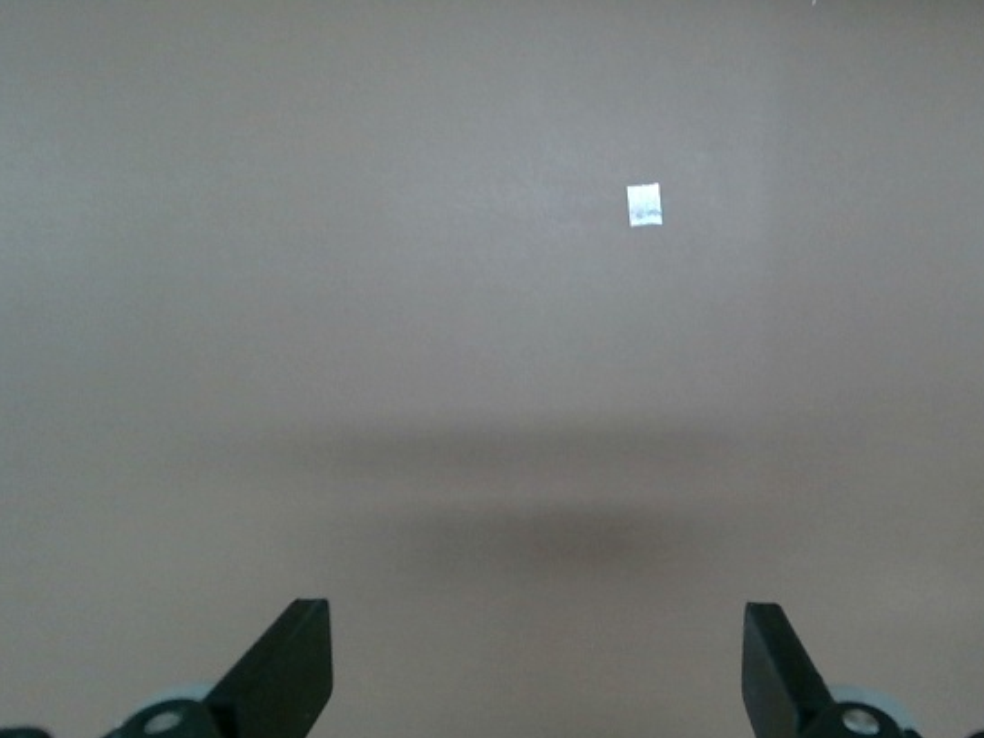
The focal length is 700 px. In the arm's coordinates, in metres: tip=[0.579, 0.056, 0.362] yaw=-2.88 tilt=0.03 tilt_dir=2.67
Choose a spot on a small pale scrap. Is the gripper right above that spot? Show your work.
Small pale scrap: pixel (643, 199)
Going straight down, the gripper lands at: (559, 384)
Gap right in the picture ≈ 0.066 m
Gap up in the picture ≈ 0.137 m
Picture right, in the arm's axes = (cos(yaw), sin(yaw)) = (cos(-2.88), sin(-2.88)) = (-0.966, -0.259)
Picture up, in the arm's axes = (-sin(yaw), cos(yaw)) = (0.259, -0.966)
Move = gap right × picture right + gap up × picture up = 0.066 × (-0.966, -0.259) + 0.137 × (0.259, -0.966) = (-0.028, -0.149) m
Target = tip + move = (0.579, 0.056) + (-0.028, -0.149) = (0.551, -0.093) m
Length of the move = √((-0.028)² + (-0.149)²) = 0.152 m
Lined up (within 0.02 m)? 0.152 ≥ 0.02, so no
